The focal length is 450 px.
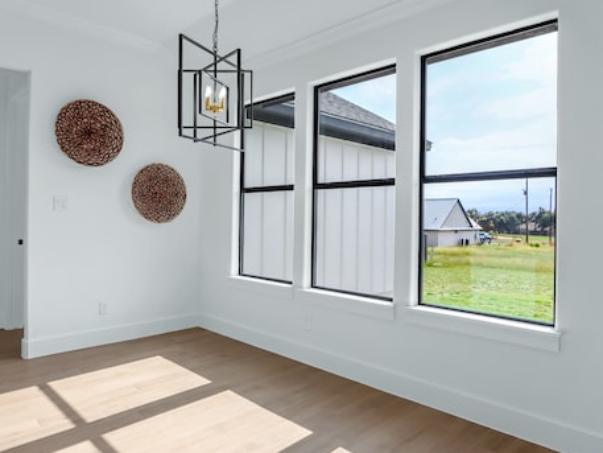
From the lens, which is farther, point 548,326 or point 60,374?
point 60,374

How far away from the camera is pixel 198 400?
2.93 m

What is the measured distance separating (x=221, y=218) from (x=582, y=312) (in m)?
3.29

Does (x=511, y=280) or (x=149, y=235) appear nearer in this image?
(x=511, y=280)

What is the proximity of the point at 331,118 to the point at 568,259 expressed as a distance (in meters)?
2.12

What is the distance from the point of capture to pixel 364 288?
3497mm

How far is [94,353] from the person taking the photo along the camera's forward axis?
3881 mm

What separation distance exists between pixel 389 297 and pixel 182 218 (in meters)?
2.45

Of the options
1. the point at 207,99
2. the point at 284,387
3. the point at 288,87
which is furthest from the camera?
the point at 288,87

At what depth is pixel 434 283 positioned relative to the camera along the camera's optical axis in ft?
9.99

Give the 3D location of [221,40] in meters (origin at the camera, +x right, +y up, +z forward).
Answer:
(-0.71, 1.65, 3.93)

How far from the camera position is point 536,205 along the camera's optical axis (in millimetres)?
2593

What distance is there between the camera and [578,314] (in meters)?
2.33

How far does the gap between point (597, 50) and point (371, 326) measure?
2.14 metres

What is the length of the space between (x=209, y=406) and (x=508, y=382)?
71.2 inches

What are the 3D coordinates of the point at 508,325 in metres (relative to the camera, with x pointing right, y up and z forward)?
(1.17, -0.56, 2.55)

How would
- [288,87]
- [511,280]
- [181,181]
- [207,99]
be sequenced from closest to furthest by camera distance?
[207,99]
[511,280]
[288,87]
[181,181]

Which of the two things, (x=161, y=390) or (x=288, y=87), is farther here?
(x=288, y=87)

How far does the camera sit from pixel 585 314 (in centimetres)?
231

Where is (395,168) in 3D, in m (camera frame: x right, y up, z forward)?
(0.67, 0.42, 3.20)

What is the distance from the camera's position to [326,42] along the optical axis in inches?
141

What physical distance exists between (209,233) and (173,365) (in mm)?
1557

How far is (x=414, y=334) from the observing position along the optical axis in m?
2.99
